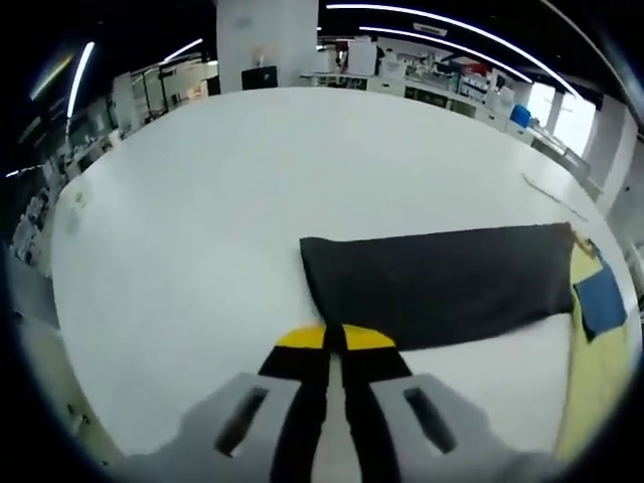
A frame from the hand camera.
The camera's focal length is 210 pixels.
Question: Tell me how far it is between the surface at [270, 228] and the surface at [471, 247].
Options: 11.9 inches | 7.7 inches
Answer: 7.7 inches

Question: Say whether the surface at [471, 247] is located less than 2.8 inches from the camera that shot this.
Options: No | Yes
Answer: No

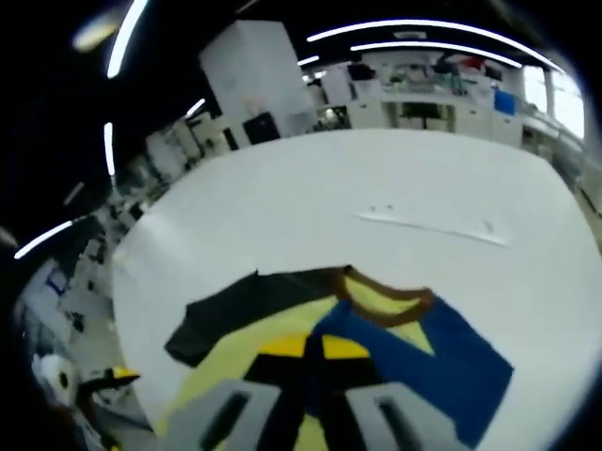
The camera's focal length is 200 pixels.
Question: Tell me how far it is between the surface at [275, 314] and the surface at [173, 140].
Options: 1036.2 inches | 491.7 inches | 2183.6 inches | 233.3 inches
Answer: 233.3 inches

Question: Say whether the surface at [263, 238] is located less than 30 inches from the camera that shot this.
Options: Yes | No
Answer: Yes

